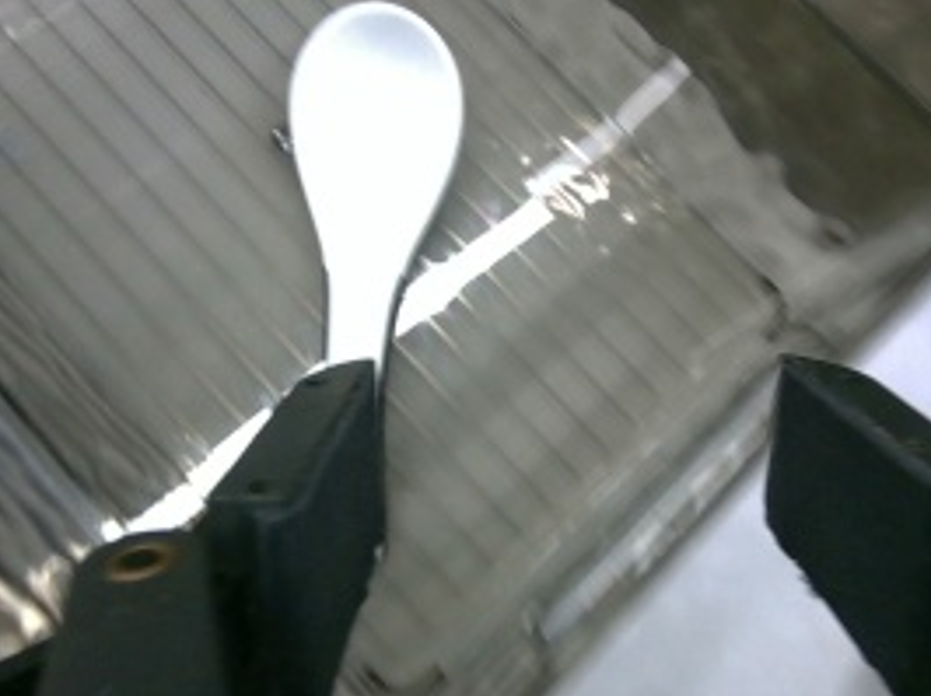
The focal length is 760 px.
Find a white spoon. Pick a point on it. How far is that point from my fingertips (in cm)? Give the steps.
Where the fingertips would meet: at (582, 410), depth ≈ 11.4 cm
White spoon: at (376, 82), depth ≈ 18.8 cm
Ahead = object depth − fingertip depth = 18.8 − 11.4 = 7.4 cm
Right of the fingertips ≈ -4.5 cm
Down from the fingertips ≈ -7.7 cm
Total distance = √(ahead² + right² + down²) = √(7.4² + (-4.5)² + (-7.7)²) = 11.6 cm
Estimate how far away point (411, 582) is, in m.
0.182
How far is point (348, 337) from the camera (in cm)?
19.0
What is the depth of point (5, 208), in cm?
19.0
